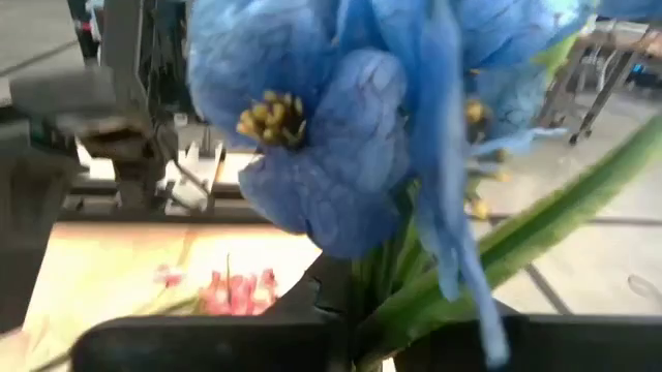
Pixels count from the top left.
Q1. Tell me how far into the scene the spot at (268, 104) sits, measured from the camera. (Unit: millimeters)
A1. 69

Q2. Tell me how far into the scene the spot at (90, 89) sits, measured from the camera. (Unit: millimeters)
A2. 129

Q3. Tell me how far into the scene the spot at (536, 173) sits, measured from the camera. (Unit: millimeters)
A3. 2648

Q4. Tell me how far into the scene the spot at (46, 39) sits, measured from the camera. (Unit: millimeters)
A4. 3171

Q5. Tell me how far into the scene the spot at (80, 288) sits, measured from the camera. (Unit: millimeters)
A5. 334

Q6. Tell me how far into the scene the spot at (599, 278) sits, measured from the camera. (Unit: millimeters)
A6. 1754

Q7. The spot at (141, 206) — depth in millimeters?
A7. 416

